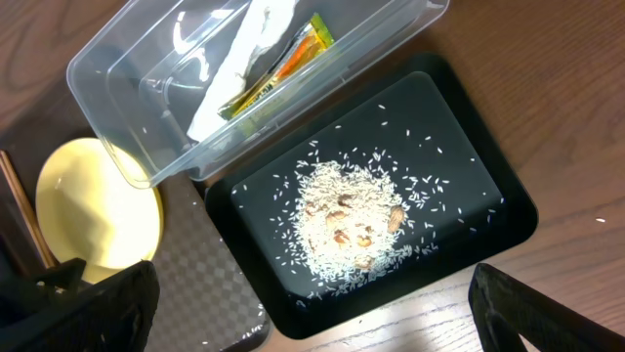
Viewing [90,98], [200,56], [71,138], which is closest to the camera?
[90,98]

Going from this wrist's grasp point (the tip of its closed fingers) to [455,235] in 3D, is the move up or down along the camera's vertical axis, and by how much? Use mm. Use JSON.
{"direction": "down", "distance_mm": 25}

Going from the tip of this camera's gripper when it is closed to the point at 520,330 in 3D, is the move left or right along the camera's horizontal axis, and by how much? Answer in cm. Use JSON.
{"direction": "right", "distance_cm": 5.0}

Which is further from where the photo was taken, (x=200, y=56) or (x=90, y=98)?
(x=200, y=56)

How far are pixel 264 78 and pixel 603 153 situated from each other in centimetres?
31.2

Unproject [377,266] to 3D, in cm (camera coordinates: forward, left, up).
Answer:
(33.4, -7.2, -9.7)

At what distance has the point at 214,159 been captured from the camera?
0.359m

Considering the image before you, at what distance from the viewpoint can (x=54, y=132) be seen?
41.4cm

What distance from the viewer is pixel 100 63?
28.6 cm

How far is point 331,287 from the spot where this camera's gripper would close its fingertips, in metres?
0.273

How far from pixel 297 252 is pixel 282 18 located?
0.246 metres

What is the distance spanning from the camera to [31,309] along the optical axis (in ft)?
1.032

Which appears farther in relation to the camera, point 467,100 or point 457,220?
point 457,220

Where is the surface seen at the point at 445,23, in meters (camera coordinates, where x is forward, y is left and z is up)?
(0.290, -0.125, 0.139)

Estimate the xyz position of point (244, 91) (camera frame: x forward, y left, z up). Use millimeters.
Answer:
(321, 66, 84)

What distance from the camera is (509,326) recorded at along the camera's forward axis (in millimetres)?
79

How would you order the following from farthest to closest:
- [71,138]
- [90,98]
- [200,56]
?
[71,138], [200,56], [90,98]

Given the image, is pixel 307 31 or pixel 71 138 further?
pixel 71 138

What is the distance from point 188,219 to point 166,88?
0.511ft

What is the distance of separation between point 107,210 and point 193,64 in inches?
8.83

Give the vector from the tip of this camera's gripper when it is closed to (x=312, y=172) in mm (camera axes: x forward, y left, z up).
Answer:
(244, -3, 37)

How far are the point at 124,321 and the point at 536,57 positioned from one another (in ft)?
1.135

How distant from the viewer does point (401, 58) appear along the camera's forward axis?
0.303m

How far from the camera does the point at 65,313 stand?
2.49 inches

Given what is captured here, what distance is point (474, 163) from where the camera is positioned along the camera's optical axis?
301 mm

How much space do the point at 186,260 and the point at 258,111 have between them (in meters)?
0.233

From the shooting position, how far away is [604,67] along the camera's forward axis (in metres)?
0.266
